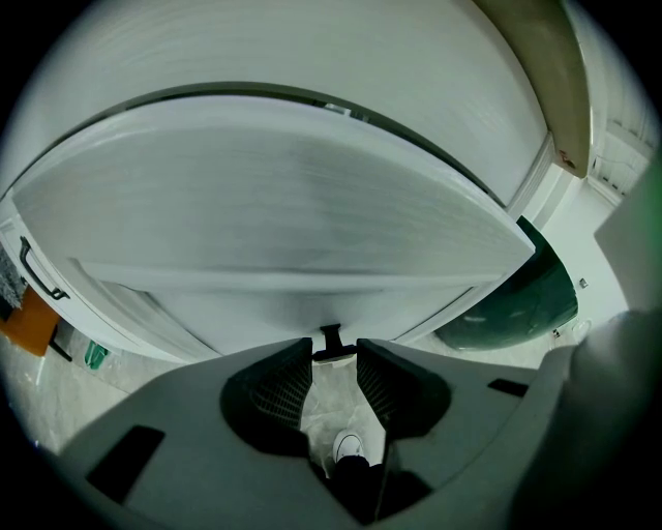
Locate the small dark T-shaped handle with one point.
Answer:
[331, 335]

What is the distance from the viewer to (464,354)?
2.005ft
